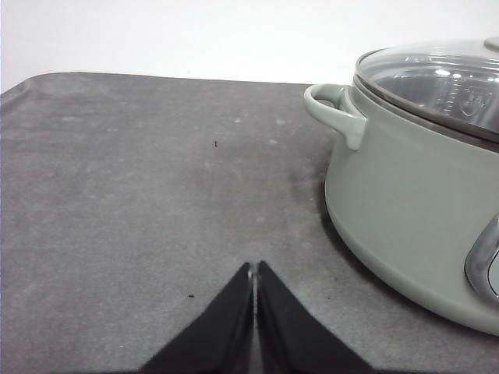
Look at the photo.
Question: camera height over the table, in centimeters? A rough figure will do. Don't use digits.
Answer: twenty-one centimetres

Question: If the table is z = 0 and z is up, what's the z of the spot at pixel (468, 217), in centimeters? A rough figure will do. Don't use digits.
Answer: ten centimetres

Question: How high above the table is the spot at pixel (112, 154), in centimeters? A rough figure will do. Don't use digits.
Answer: zero centimetres

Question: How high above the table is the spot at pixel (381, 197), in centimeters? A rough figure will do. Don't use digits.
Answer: eight centimetres

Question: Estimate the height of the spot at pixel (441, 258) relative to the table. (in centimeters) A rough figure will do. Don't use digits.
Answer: seven centimetres

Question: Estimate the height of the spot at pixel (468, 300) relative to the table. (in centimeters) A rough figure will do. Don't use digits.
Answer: four centimetres

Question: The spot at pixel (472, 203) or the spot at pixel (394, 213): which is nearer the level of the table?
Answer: the spot at pixel (394, 213)

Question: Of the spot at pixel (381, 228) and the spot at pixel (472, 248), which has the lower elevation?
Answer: the spot at pixel (381, 228)

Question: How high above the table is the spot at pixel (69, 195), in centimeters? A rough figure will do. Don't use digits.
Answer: zero centimetres

